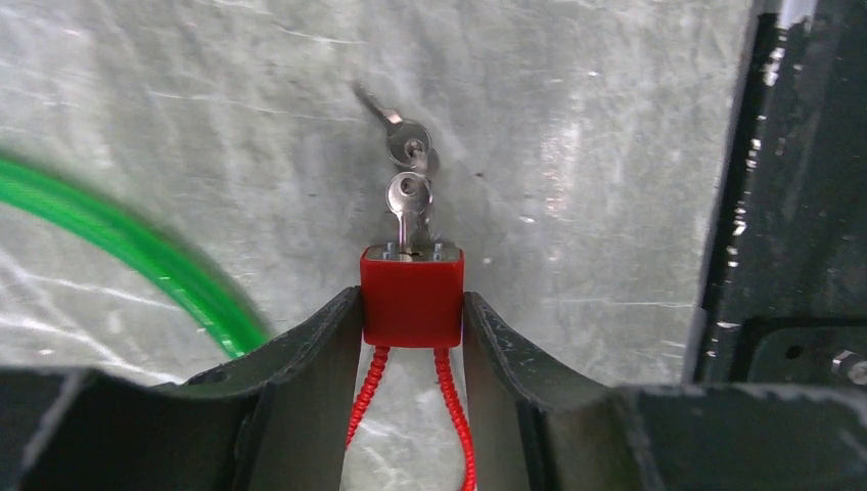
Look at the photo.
**Question:** If the camera's axes are x right, y up, z forward, what are the coordinates of the silver key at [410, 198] relative to the camera, in centimeters?
**Answer:** (-0.7, 1.6, 14.4)

**Question:** Please provide the x, y, z coordinates, in centimeters, of the red lock in a frame centered at the closed fingertips of the gripper and aligned with the camera (x right, y up, z forward).
**Answer:** (-0.1, 0.7, -1.1)

